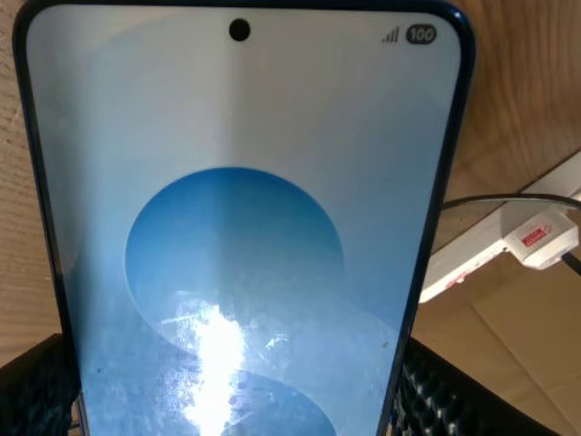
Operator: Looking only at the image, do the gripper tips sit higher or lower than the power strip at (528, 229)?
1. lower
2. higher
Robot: 1
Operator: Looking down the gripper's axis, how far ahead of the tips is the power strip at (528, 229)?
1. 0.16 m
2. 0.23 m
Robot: 2
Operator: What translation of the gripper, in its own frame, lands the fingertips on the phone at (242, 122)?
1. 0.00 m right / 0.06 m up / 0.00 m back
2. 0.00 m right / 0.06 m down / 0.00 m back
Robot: 1
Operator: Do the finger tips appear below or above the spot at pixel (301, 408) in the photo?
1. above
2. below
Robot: 1
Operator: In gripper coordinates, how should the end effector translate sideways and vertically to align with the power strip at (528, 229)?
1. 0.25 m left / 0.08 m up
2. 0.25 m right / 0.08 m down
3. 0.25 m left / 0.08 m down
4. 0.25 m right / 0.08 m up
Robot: 2
